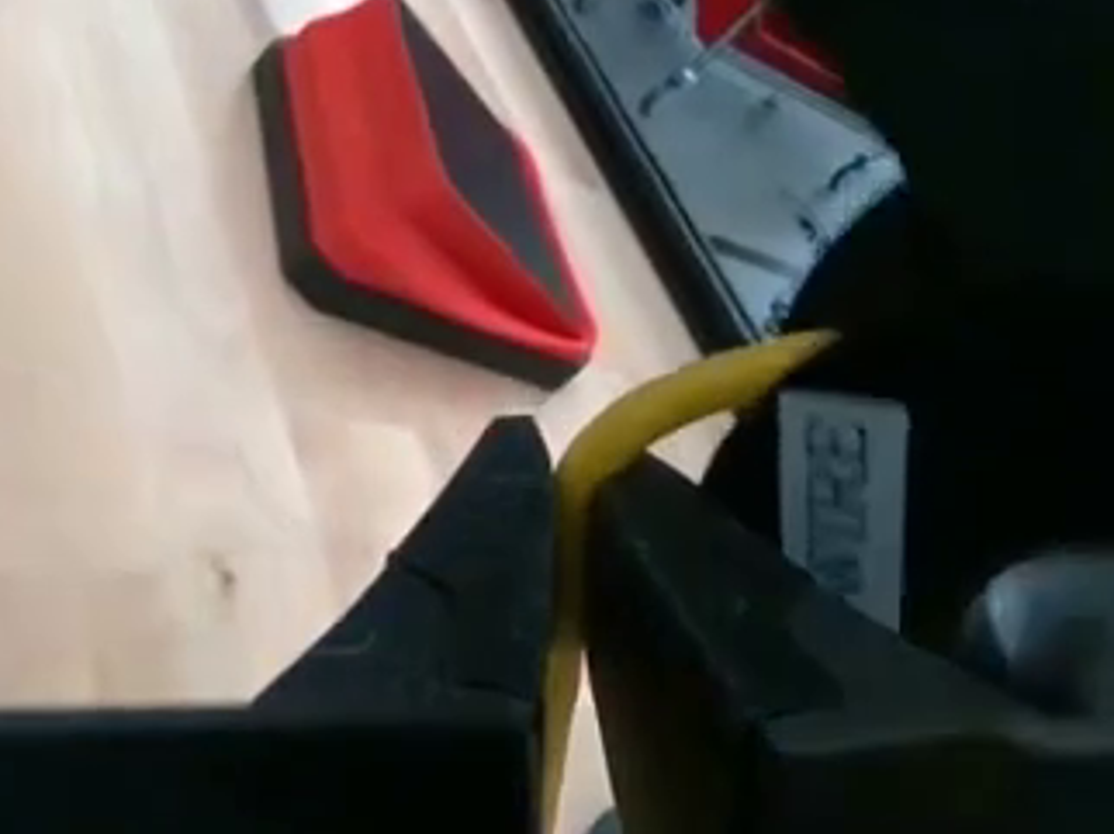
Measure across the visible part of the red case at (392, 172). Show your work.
True size ~ 11.0 cm
Edges: (333, 15), (463, 358)
Size in pixels = sqrt((463 - 333)**2 + (358 - 15)**2) = 367 px
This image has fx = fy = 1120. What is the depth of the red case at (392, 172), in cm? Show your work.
Depth = focal length * true size / size in pixels = 1120 * 11.0 / 367 = 33.6 cm
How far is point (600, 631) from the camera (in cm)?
9.0
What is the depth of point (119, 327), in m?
0.26
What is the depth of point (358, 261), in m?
0.31
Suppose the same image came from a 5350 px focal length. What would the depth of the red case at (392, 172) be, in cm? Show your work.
Depth = focal length * true size / size in pixels = 5350 * 11.0 / 367 = 160.4 cm
